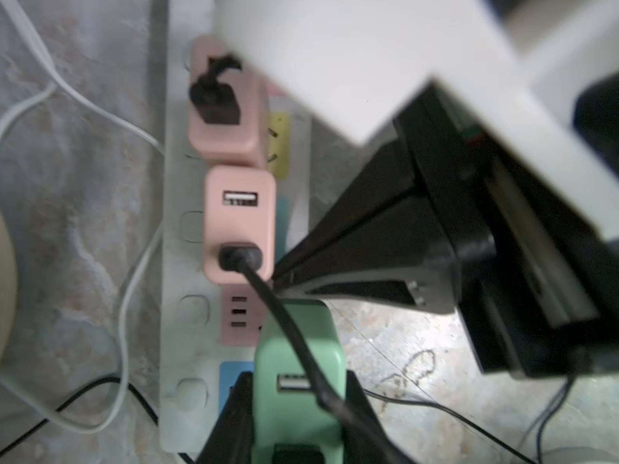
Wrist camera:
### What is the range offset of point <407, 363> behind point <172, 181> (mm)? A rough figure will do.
32

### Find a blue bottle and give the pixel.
Not in the image

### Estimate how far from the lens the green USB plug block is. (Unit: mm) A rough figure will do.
62

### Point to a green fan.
Green fan not visible

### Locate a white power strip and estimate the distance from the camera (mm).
<178, 280>, 142 mm

